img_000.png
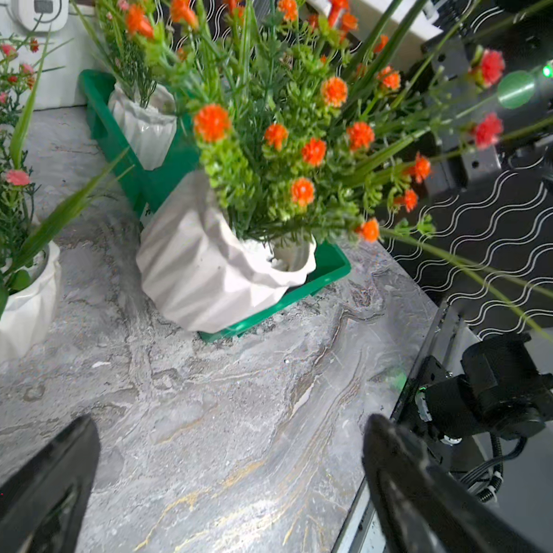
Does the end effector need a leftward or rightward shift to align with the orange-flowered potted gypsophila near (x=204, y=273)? Left.
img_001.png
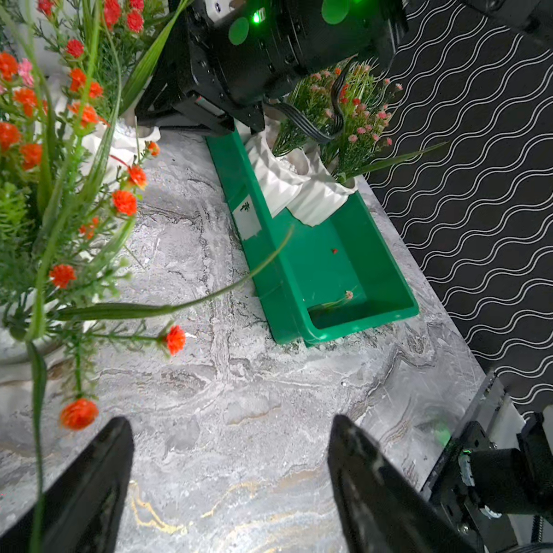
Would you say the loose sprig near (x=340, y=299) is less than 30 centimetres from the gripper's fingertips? No.
